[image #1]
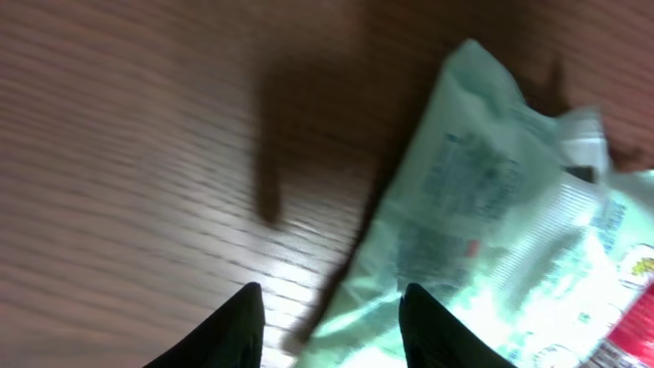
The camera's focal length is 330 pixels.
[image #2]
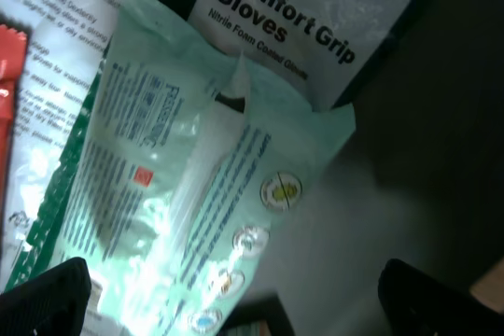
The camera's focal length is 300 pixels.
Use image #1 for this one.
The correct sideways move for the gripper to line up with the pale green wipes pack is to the right.
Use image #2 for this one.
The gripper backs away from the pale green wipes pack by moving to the right.
